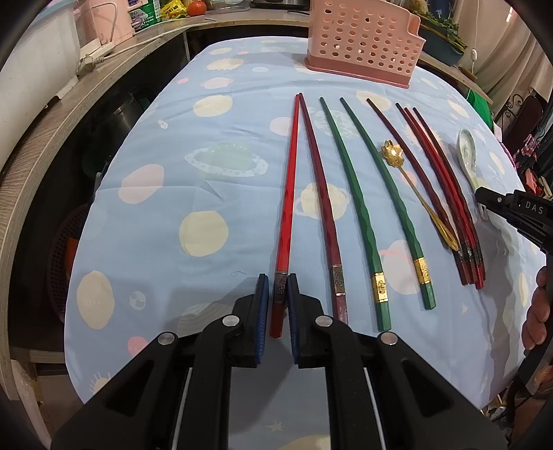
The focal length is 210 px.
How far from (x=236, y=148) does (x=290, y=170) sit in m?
0.052

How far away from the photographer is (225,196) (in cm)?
15.3

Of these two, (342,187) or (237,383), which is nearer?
(237,383)

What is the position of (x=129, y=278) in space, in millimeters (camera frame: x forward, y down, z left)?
(122, 38, 106)

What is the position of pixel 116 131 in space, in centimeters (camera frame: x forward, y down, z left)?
(34.4, -20.9, 36.2)

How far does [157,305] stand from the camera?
116mm

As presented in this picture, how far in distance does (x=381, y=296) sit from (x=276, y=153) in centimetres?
13.7

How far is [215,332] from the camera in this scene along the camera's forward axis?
66mm

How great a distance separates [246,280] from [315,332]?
0.064 metres

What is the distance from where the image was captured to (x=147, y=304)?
11.6 cm

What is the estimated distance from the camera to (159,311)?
0.115m

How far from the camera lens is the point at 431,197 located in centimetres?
15.9

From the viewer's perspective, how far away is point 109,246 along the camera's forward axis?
131mm

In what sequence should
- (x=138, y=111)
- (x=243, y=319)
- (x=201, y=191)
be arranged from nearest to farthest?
(x=243, y=319) → (x=201, y=191) → (x=138, y=111)

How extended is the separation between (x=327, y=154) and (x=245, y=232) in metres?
0.098

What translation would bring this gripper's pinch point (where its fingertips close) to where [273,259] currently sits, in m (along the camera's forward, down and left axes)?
(0.004, -0.013, 0.002)

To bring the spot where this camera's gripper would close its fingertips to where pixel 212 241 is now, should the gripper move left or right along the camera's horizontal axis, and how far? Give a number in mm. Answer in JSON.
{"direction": "left", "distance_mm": 43}

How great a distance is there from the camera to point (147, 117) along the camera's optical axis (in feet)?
0.660

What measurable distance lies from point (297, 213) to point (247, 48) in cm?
38.2

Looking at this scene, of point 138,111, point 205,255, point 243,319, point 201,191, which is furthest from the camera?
point 138,111

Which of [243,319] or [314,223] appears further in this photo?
[314,223]

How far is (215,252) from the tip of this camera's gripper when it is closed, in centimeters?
4.4

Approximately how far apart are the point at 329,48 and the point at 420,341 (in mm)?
360

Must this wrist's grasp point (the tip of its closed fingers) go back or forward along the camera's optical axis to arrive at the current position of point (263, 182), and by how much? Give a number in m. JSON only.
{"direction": "forward", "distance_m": 0.029}

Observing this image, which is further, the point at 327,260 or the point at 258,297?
the point at 327,260

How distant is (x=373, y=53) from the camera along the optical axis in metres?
0.218

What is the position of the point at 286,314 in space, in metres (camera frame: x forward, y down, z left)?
(0.119, 0.053, -0.005)
